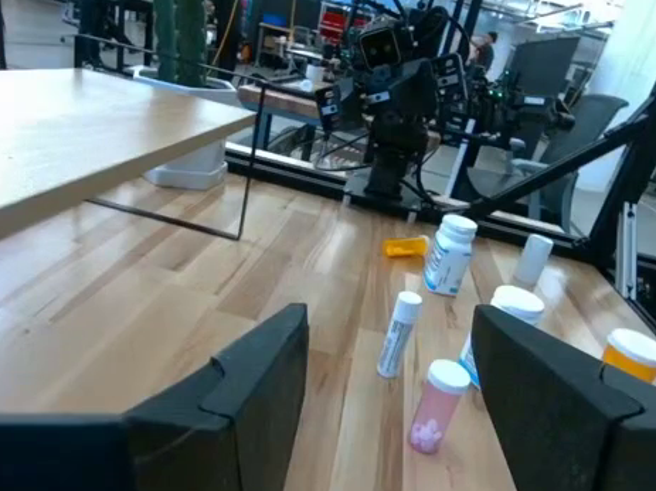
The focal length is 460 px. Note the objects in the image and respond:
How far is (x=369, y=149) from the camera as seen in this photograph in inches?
28.88

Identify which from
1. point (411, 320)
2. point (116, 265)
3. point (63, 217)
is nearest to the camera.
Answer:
point (411, 320)

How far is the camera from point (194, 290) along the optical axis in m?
0.430

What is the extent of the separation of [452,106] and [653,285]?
1.549 feet

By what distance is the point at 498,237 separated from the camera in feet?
2.409

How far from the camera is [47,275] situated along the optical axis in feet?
1.340

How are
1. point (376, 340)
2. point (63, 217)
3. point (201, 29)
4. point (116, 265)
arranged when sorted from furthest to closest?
1. point (201, 29)
2. point (63, 217)
3. point (116, 265)
4. point (376, 340)

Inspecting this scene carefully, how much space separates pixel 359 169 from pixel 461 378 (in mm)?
552

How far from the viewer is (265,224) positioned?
0.606 metres

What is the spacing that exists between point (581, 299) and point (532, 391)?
1.960 feet

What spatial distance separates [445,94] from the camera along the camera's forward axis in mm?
579

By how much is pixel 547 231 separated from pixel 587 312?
0.778ft

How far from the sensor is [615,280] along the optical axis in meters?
0.669

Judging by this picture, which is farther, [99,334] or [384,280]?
[384,280]

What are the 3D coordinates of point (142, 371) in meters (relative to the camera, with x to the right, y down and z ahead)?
(-0.128, 0.087, 0.325)

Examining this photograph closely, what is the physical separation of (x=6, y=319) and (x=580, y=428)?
394mm

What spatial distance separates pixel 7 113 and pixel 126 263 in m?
0.185

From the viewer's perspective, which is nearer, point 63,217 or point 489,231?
point 63,217

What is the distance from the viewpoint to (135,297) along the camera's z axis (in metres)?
0.403

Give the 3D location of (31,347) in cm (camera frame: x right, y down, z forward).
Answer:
(-20.3, 7.0, 32.6)

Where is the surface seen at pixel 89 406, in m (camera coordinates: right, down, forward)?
(-0.146, 0.100, 0.290)

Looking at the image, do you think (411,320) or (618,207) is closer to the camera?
(411,320)

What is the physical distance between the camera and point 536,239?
1.938ft
